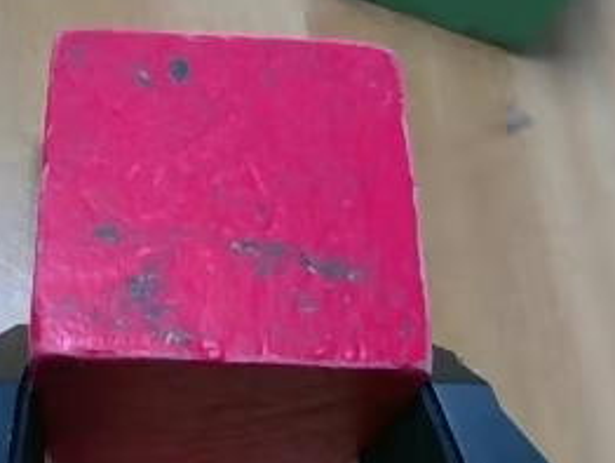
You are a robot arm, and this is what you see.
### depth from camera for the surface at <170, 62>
10.4 centimetres

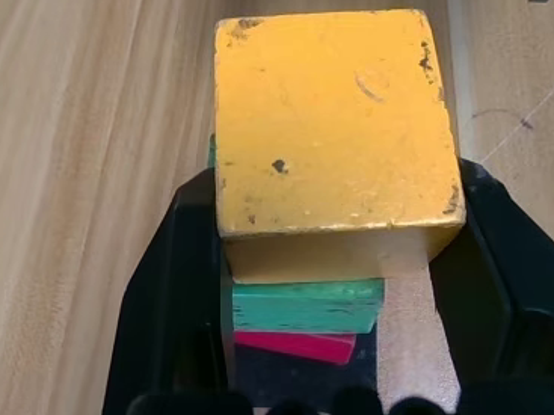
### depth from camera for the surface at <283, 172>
9.3 centimetres

